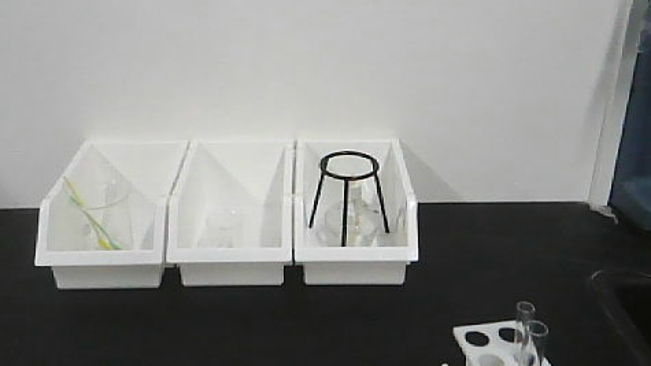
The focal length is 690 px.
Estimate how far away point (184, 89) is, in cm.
97.6
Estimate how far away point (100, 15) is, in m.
0.94
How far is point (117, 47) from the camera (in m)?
0.95
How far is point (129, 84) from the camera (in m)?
0.97
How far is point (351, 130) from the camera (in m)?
1.01
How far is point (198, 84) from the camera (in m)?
0.97
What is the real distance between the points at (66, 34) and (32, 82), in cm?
9.2
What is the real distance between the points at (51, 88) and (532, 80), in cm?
69.0
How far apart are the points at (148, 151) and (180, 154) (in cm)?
5.0
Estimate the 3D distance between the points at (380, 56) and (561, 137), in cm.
30.6
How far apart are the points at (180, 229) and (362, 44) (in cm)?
35.7
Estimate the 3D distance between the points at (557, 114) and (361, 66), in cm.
30.3
